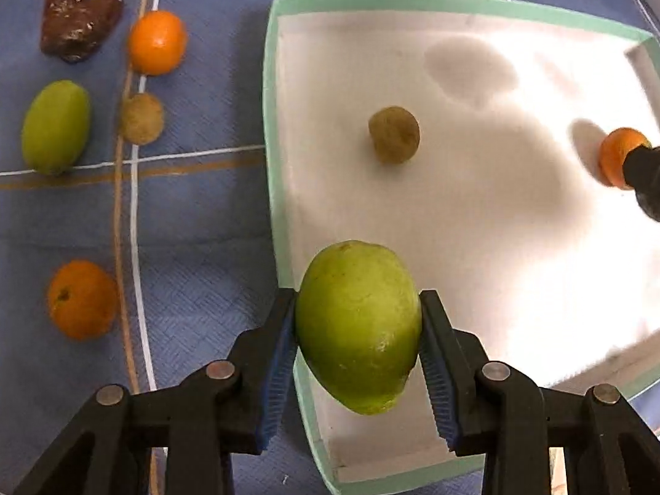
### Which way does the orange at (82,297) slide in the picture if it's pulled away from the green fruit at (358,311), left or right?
left

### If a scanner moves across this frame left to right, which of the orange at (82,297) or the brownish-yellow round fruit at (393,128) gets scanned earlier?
the orange

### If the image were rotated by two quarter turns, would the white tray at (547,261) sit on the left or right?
left

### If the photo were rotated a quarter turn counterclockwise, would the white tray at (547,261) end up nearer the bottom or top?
top

